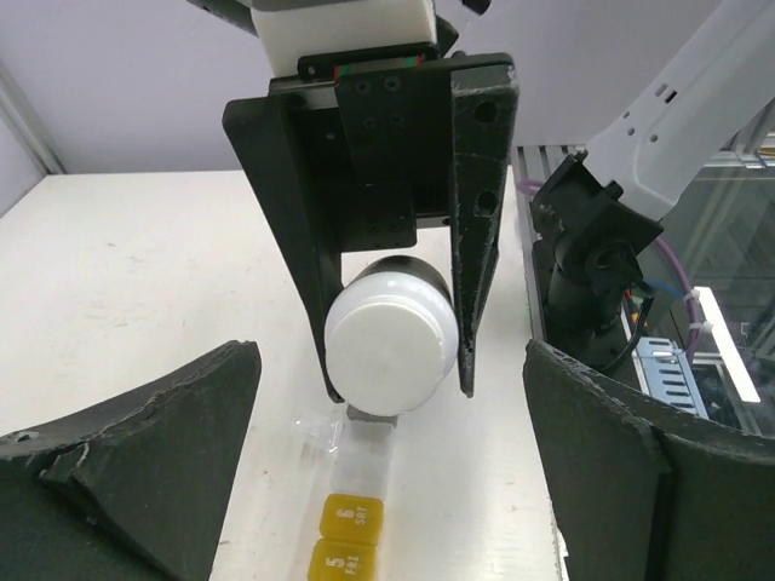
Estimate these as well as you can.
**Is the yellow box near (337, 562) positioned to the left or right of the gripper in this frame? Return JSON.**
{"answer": "left"}

